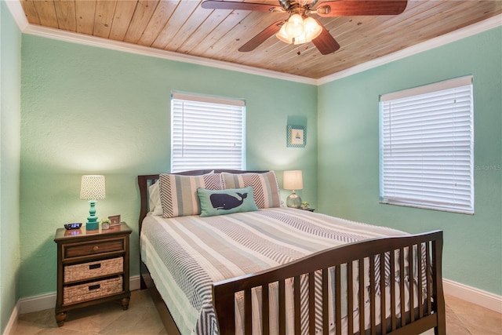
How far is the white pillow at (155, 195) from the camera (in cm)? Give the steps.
Edge pixels: (157, 179), (159, 215)
Real size ≈ 35.3 cm
Size in pixels = √((159 − 157)² + (215 − 179)²) = 36 px
Focal length ≈ 290 px
Distance from the camera = focal length × real size ÷ size in pixels = 290 × 35.3 ÷ 36 = 284.4 cm
